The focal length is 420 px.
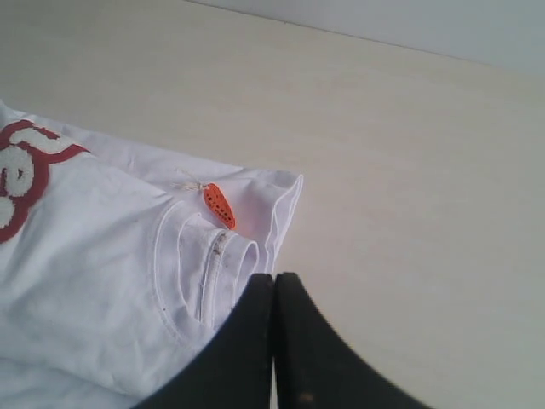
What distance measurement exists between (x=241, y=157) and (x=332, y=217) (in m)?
0.107

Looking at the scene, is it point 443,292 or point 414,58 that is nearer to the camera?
point 443,292

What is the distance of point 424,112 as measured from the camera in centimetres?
43.9

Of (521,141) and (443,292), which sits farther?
(521,141)

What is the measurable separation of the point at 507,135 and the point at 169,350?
0.370m

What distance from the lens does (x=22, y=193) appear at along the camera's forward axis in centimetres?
34.0

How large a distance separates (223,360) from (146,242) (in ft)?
0.891

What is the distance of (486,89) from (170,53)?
1.162ft

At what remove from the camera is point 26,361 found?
0.937 ft

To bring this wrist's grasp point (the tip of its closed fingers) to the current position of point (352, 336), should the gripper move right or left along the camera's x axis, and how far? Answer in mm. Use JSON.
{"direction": "right", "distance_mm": 60}

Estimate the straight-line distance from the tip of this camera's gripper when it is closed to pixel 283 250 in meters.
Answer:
0.234

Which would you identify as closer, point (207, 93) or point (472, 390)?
point (472, 390)

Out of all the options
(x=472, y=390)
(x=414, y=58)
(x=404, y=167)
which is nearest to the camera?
(x=472, y=390)

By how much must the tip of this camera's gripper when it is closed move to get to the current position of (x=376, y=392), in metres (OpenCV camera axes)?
(0.015, -0.003, -0.056)

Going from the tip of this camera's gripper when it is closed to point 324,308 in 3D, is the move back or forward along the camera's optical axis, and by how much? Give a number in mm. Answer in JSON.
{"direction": "forward", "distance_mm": 207}

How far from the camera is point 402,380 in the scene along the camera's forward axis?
0.301 metres

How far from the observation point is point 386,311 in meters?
0.327

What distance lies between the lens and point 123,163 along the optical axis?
390 millimetres

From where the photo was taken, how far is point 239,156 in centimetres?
40.8

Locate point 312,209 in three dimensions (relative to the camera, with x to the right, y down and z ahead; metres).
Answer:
(0.038, 0.019, 0.375)

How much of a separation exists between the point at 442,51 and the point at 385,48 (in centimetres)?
6.3

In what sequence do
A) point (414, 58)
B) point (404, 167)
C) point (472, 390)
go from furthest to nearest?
point (414, 58) > point (404, 167) > point (472, 390)

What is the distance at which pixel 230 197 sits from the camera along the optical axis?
35.8cm

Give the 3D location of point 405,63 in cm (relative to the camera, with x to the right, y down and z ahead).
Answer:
(15.3, -14.2, 48.1)

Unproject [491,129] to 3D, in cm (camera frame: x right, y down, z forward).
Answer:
(22.3, -6.0, 42.7)

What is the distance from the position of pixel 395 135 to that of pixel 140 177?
0.822ft

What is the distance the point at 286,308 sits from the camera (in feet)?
0.310
